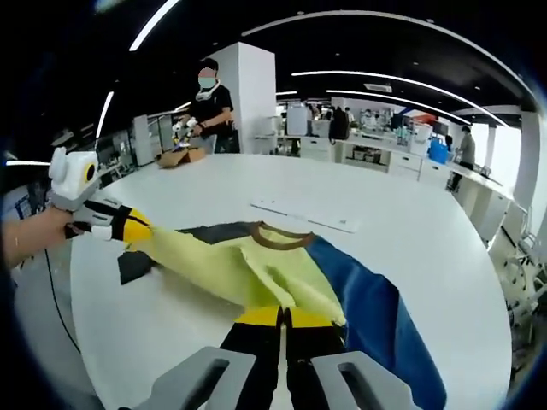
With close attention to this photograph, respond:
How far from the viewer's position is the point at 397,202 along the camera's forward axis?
20.00 inches

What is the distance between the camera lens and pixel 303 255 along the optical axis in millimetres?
317

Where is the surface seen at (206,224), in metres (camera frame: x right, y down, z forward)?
(-0.184, 0.005, 0.423)

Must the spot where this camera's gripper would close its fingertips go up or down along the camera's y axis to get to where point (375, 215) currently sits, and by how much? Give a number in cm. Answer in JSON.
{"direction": "up", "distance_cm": 7.2}

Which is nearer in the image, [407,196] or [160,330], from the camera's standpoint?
[160,330]

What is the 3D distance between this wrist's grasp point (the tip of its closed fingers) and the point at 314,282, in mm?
146

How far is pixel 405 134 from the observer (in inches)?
146.83

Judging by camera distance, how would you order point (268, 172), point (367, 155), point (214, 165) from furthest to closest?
1. point (367, 155)
2. point (214, 165)
3. point (268, 172)

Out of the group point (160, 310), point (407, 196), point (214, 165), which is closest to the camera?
point (160, 310)

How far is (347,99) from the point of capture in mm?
4722

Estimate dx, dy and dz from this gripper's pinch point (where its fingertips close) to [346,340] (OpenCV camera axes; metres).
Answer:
(0.070, 0.090, 0.049)

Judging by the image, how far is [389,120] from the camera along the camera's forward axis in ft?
13.648

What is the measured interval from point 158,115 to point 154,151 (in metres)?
1.199

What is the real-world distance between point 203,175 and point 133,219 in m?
0.682

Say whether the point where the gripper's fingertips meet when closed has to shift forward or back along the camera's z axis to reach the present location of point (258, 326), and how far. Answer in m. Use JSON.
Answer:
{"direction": "back", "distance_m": 0.047}

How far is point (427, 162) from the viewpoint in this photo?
1.454m

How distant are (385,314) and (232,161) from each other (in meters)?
1.037

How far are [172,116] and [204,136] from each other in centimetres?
497.6

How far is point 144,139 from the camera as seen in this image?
3.934 metres

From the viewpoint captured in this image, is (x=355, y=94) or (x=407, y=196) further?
(x=355, y=94)

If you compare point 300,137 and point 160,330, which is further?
point 300,137

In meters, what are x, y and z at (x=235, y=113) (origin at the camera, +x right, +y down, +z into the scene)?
(-0.678, -1.643, 2.310)

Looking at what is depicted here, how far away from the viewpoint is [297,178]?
68.7 centimetres

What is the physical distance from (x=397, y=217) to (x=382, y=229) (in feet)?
0.325

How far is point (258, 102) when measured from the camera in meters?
2.447

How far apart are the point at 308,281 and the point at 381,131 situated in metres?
5.725

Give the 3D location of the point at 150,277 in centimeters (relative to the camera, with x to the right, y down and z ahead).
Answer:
(-24.6, 10.5, 26.8)
